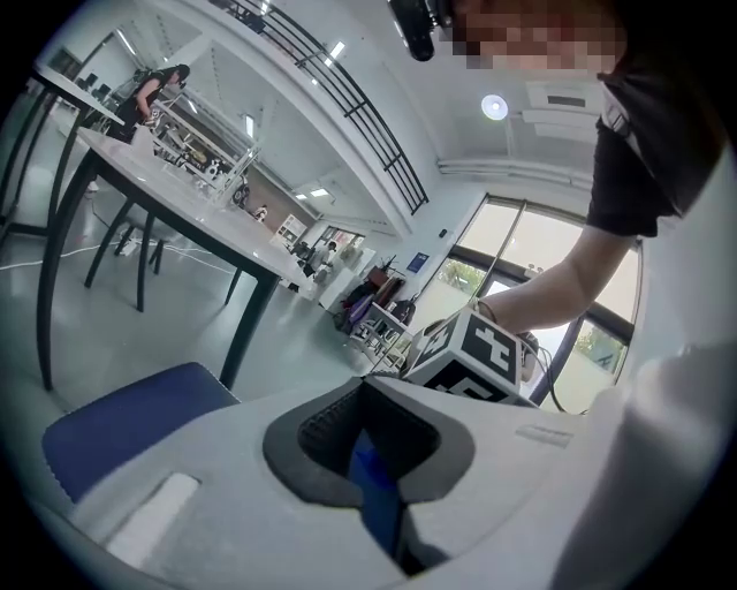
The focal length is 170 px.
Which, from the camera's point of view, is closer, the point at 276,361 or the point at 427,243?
the point at 276,361

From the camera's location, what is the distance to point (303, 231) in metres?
7.138

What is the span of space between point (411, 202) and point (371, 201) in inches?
49.29

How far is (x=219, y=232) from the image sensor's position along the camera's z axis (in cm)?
22.7

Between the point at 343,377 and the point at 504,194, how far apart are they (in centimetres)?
487.5

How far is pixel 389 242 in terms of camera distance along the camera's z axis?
14.324 feet

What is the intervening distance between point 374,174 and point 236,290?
2.972 m

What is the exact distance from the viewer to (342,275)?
4.004 meters

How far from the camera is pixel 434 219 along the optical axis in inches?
148.71

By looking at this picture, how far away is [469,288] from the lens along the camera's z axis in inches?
116.09

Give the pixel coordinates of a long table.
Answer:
(174, 206)

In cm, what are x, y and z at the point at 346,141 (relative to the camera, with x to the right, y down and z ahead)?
(-32.8, -255.4, 240.5)

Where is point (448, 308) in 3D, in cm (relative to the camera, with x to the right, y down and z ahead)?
(154.8, 31.9, 304.6)

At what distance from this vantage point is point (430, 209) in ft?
13.136

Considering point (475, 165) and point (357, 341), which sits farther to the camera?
point (475, 165)

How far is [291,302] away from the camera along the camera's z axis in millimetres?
2936

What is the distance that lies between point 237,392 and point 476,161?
540.9 centimetres

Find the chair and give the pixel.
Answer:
[374, 489]

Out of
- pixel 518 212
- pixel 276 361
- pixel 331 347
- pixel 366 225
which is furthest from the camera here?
pixel 366 225
